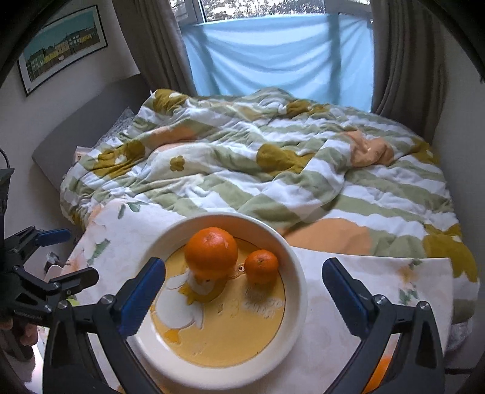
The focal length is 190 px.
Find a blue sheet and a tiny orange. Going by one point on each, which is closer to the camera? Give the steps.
Blue sheet: at (319, 58), depth: about 82.6 cm
Tiny orange: at (261, 264), depth: about 17.6 cm
Comparison: 17.6 < 82.6
Answer: tiny orange
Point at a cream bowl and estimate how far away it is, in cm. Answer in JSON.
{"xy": [248, 229], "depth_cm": 21.5}
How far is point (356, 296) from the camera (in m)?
0.07
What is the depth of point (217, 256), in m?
0.18
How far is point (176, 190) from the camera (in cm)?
61.3
